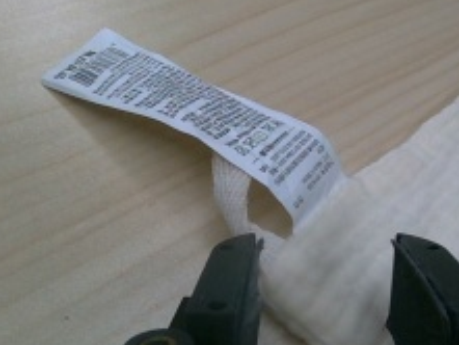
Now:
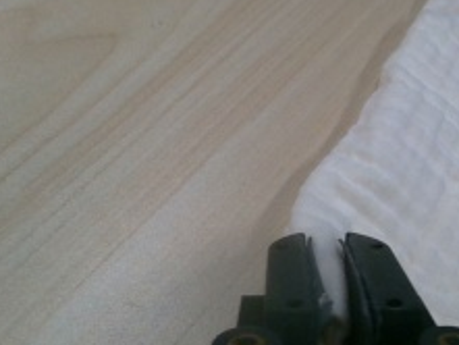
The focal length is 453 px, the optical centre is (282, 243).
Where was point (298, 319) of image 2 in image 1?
on the gripper
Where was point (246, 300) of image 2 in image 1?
on the gripper
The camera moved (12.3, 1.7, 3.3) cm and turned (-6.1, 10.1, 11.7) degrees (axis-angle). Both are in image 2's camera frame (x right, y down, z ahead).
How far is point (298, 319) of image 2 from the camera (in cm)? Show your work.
In image 1: it moves with the camera, so can't triangulate
Depth ≈ 7.3 cm
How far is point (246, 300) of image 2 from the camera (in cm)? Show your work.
In image 1: it moves with the camera, so can't triangulate
Depth ≈ 8.5 cm
